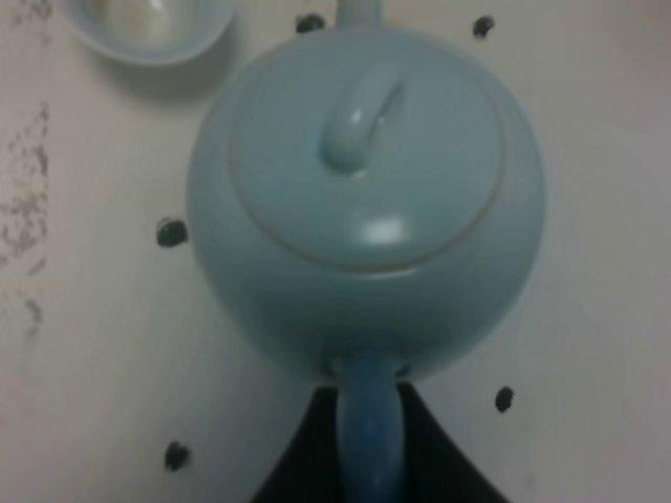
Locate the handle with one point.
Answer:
(369,429)

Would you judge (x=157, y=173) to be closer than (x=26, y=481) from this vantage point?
No

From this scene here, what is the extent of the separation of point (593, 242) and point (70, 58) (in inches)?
9.47

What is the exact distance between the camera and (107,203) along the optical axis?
0.228 m

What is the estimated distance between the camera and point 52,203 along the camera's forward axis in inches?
8.75

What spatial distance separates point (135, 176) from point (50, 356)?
7.0cm

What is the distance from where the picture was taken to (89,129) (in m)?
0.228

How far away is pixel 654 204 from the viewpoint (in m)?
0.317

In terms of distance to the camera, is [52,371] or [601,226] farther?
[601,226]

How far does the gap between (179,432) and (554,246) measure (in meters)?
0.185

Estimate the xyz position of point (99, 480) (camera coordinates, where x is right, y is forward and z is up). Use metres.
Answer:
(-0.036, 0.098, -0.035)

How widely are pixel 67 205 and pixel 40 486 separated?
15.7 centimetres

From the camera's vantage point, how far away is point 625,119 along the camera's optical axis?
311mm

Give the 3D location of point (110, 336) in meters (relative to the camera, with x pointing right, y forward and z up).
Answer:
(-0.080, 0.229, -0.029)

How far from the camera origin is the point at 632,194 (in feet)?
1.025

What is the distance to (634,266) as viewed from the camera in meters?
0.313

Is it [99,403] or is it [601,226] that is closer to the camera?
[99,403]

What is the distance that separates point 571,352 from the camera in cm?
29.9
